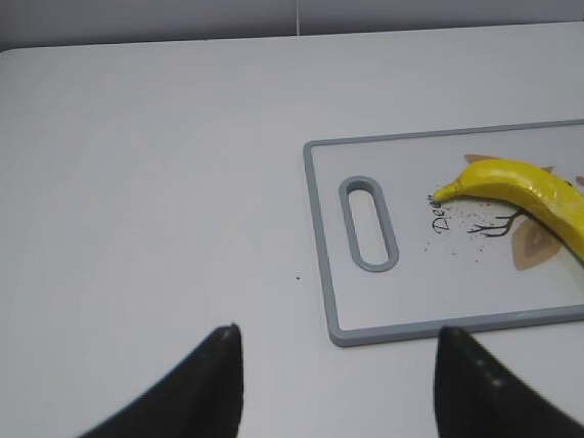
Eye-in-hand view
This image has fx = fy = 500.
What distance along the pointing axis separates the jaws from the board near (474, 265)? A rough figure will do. Around 27 cm forward.
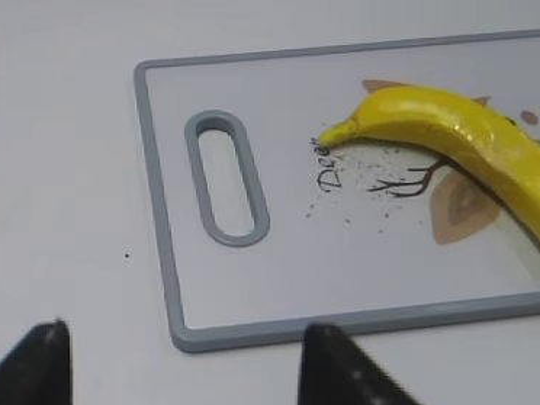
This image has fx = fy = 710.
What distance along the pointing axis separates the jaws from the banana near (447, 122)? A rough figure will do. Around 31 cm forward.
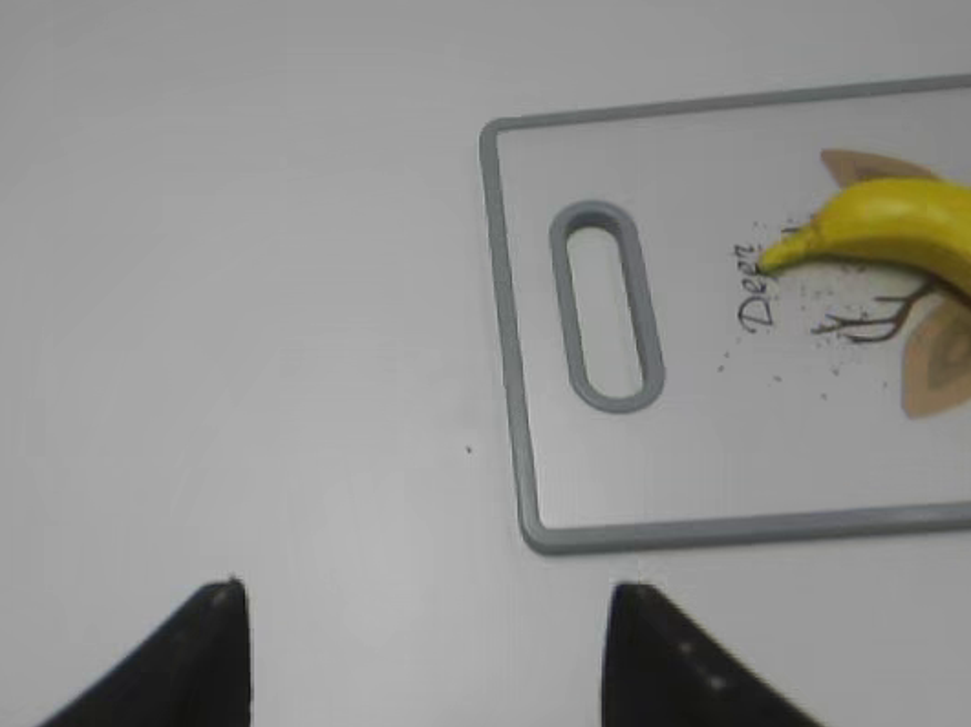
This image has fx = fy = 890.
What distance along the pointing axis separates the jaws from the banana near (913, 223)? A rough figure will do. Around 27 cm forward.
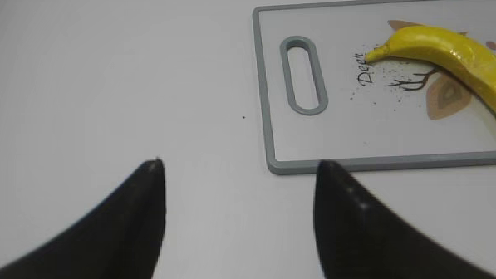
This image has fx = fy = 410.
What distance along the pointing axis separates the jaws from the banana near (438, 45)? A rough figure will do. Around 30 cm forward.
